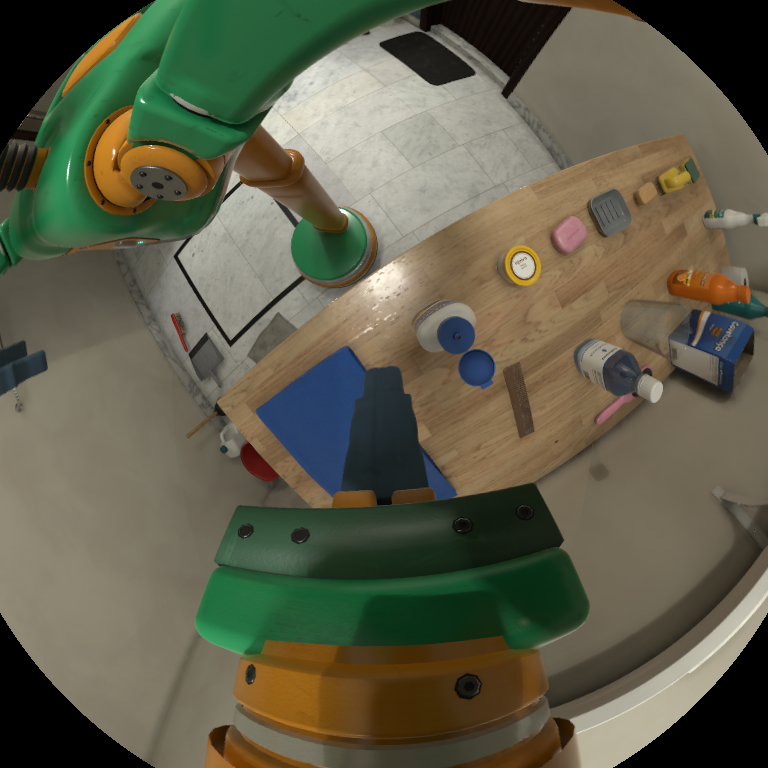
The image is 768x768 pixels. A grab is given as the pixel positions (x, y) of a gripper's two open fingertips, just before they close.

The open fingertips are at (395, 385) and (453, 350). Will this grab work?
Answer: No

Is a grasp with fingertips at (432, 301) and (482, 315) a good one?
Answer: No

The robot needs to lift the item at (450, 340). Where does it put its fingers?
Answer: [[442, 359], [483, 333]]

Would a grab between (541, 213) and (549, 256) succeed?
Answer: No

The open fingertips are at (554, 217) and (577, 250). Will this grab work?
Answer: Yes

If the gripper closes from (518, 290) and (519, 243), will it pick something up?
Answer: Yes

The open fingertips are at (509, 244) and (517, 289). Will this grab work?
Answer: Yes

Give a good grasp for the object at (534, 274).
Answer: [[510, 242], [520, 290]]

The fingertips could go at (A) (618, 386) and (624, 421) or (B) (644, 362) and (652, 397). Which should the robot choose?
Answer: B

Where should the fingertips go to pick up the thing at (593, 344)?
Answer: [[636, 400], [649, 368]]

